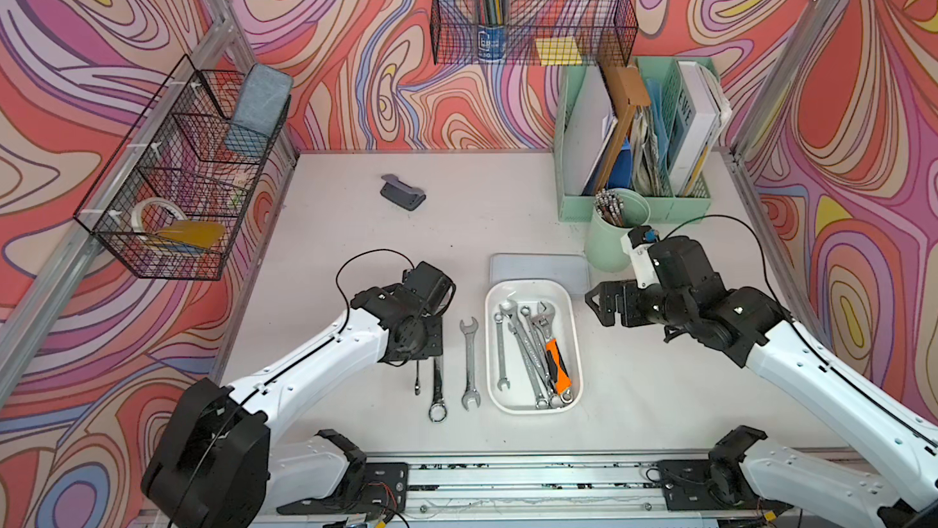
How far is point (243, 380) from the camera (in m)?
0.458
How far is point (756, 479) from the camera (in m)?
0.619
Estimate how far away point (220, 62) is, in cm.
89.8
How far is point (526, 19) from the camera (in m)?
0.989
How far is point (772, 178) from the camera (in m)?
1.144
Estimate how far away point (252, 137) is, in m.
0.792
